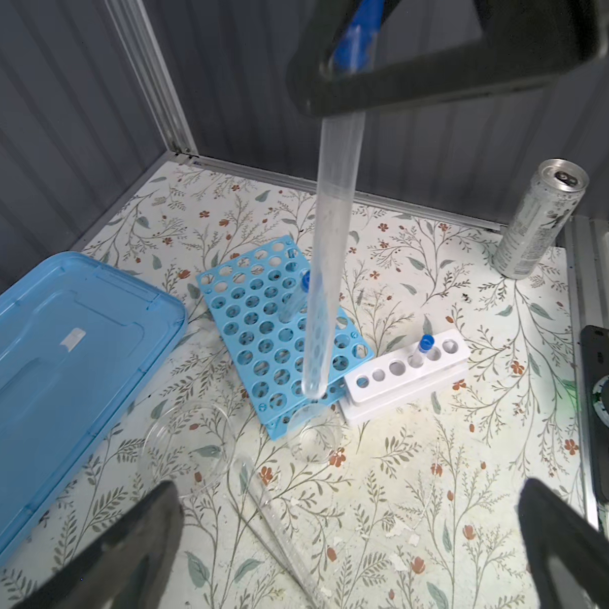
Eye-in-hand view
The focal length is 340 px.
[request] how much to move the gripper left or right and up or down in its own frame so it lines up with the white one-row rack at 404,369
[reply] right: 0.064 m and down: 0.136 m
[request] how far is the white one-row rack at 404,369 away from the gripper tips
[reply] about 0.281 m
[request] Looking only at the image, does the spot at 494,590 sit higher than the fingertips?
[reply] no
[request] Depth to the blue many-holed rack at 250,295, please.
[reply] about 0.403 m
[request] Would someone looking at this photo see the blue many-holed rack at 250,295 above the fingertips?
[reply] yes
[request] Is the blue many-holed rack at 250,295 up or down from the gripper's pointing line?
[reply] down
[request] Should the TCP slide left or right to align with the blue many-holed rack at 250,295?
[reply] left
